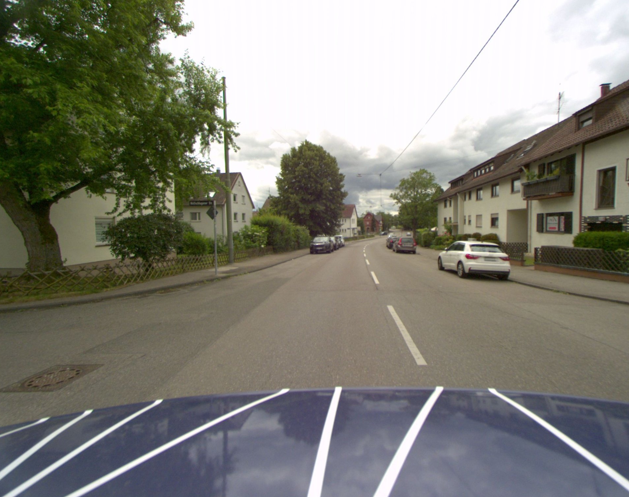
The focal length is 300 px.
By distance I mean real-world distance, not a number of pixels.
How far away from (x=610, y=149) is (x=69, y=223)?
83.3ft

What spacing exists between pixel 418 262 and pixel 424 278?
16.8 feet

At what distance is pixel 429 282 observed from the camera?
27.4 feet

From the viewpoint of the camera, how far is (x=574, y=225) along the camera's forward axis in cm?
1546

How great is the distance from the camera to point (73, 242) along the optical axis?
14.7 metres

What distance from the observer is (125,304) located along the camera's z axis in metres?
8.65

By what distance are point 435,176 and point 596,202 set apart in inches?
1444

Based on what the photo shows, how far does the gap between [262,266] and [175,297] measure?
735cm

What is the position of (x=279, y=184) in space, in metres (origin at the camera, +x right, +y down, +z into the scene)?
(-4.82, -9.25, 43.22)

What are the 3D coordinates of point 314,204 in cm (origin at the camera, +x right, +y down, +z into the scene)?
(24, -633, 4257)

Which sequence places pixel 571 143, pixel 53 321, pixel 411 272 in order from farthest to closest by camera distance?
pixel 571 143, pixel 411 272, pixel 53 321

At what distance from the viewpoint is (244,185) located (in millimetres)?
47198

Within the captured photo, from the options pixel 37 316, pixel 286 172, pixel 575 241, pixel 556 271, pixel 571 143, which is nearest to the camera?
pixel 37 316

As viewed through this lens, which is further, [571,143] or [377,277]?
[571,143]

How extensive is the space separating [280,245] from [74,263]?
14.2 metres

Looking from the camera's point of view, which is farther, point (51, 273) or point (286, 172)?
point (286, 172)

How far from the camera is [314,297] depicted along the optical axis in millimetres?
8273

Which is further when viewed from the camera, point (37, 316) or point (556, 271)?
point (556, 271)

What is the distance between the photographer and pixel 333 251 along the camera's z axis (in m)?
29.4

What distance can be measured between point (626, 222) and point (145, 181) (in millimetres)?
20613

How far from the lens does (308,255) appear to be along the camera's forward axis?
2484cm

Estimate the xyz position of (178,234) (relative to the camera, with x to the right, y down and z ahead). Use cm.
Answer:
(-542, -60, 1265)

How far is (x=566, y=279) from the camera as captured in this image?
9.02m
